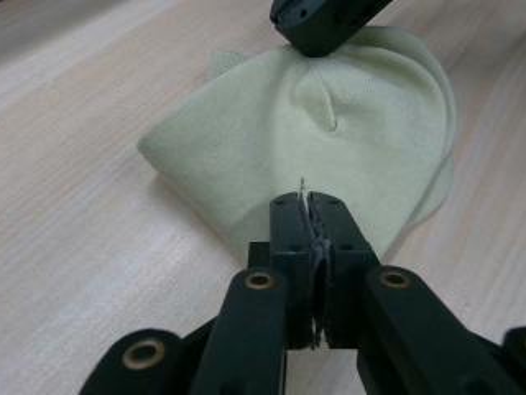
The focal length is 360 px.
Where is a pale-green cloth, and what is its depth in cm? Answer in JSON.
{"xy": [337, 120], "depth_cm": 11.4}
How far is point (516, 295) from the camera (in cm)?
12.2
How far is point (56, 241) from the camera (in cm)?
11.1
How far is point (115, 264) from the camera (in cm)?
11.0
